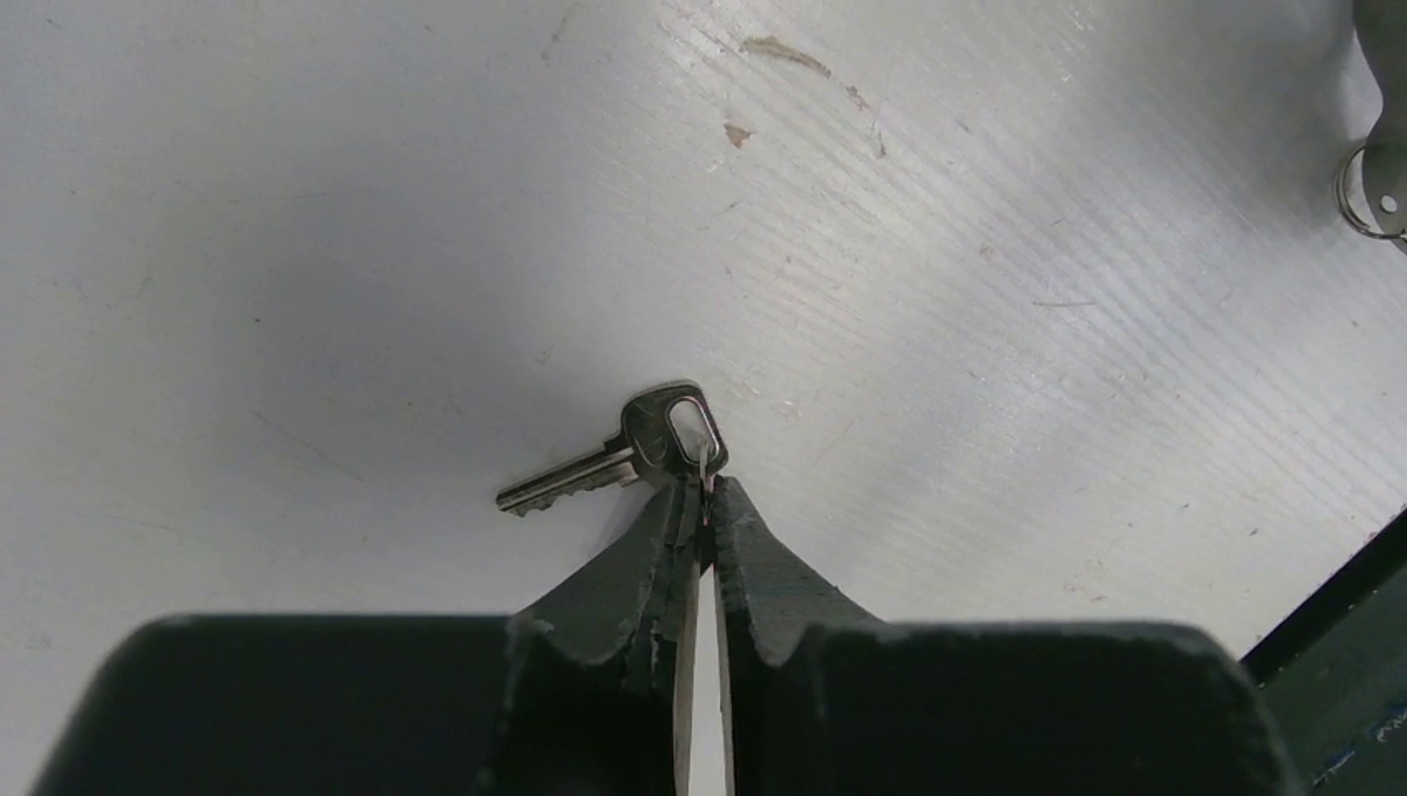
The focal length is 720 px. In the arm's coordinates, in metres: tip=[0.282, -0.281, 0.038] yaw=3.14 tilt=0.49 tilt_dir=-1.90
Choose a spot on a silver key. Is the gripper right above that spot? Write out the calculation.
Silver key: at (647, 455)
Going straight down, the gripper lands at: (693, 454)
Gap right in the picture ~ -0.010 m
Gap up in the picture ~ 0.002 m
Picture right, in the arm's axes = (cos(yaw), sin(yaw)) = (cos(3.14), sin(3.14)) = (-1.000, 0.002)
Picture up, in the arm's axes = (-sin(yaw), cos(yaw)) = (-0.002, -1.000)
Move = gap right * picture right + gap up * picture up = -0.010 * (-1.000, 0.002) + 0.002 * (-0.002, -1.000) = (0.010, -0.002) m
Target = tip + move = (0.282, -0.281) + (0.010, -0.002) = (0.292, -0.283) m
Distance to move = sqrt(0.010**2 + (-0.002)**2) = 0.010 m
Lined up (within 0.02 m)? 0.010 < 0.02, so yes
